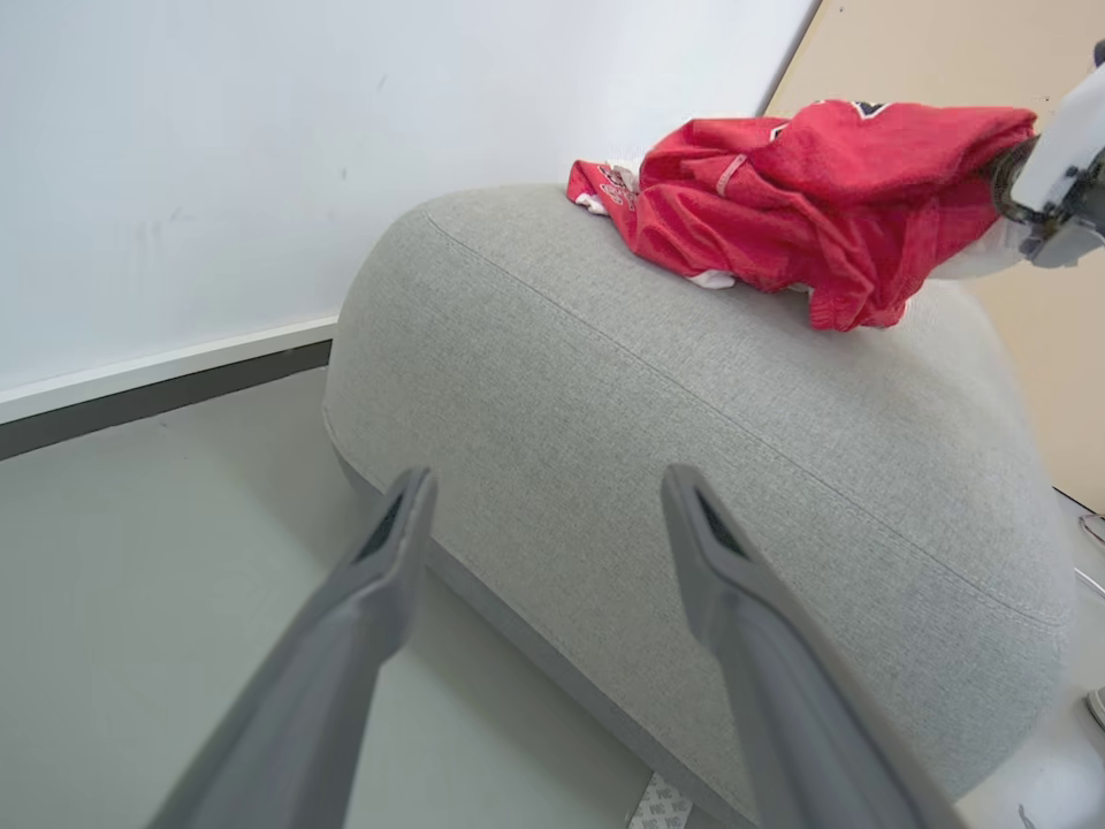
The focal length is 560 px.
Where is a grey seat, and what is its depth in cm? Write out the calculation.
Location: (696, 436)
Edges: (435, 199), (1032, 728)
Size in pixels = sqrt((1032 - 435)^2 + (728 - 199)^2) = 798 px
Actual size: about 50.4 cm
Depth = focal length * actual size / size in pixels = 560 * 50.4 / 798 = 35.4 cm
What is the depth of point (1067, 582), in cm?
32.0
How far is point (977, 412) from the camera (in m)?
0.393
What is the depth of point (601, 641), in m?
0.391
